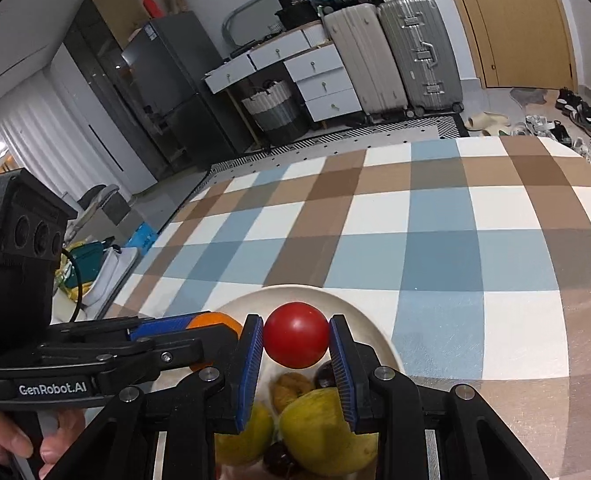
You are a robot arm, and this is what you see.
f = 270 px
Prompt: Please give distance of the red tomato near (296, 340) from the surface at (287, 80). Answer in mm.
Response: Somewhere around 2237 millimetres.

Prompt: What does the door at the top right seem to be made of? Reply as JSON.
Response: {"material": "wood"}

Prompt: Estimate the distance between the camera and the surface at (364, 275). Answer in mm.
Response: 220 millimetres from the camera.

Prompt: If you measured from the camera, how much farther would the surface at (272, 106) be than the surface at (436, 194)? Answer in mm.
Response: About 1652 millimetres further away.

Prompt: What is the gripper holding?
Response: The gripper is holding a round, shiny red object that looks like a tomato.

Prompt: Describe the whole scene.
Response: A gripper reaches over a pale bowl of fruit on a table with a blue, brown and white checked covering. Behind the table are a white desk with drawers, two upright suitcases, a dark fridge and a door. Several pairs of shoes sit on the floor to the right.

Prompt: Is the red tomato near (296, 340) at less than 200 millimetres from the camera? (Y/N)
Response: Y

